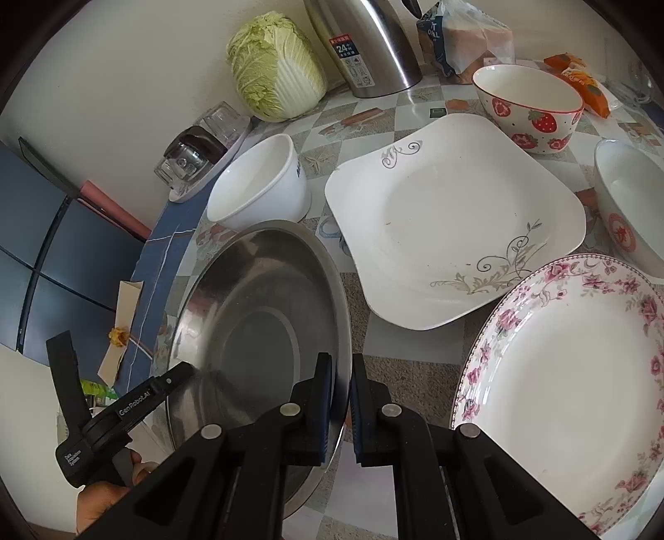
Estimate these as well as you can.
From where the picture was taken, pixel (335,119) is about 31.5 centimetres away.
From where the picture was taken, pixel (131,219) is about 111.1 centimetres away.
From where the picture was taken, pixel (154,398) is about 15.6 centimetres away.
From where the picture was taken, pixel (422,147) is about 19.6 centimetres away.
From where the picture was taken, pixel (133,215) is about 109.3 centimetres away.
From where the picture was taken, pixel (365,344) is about 17.1 centimetres away.
